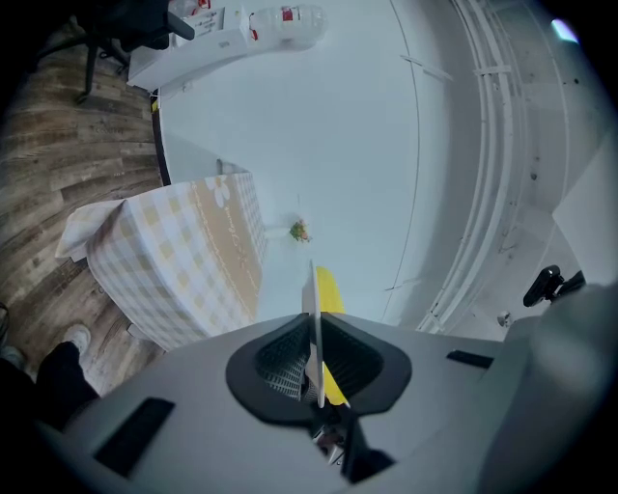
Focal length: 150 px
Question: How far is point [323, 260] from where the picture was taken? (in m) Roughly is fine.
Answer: 1.35m or so.

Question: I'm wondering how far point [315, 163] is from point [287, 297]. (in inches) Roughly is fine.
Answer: I'd say 52in.

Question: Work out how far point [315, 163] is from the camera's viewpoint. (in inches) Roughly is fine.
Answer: About 38in from the camera.

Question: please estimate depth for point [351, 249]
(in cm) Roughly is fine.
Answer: 134cm from the camera.

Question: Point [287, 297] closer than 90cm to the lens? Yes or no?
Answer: No.

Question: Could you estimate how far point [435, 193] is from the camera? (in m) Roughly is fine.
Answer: Close to 1.20m.

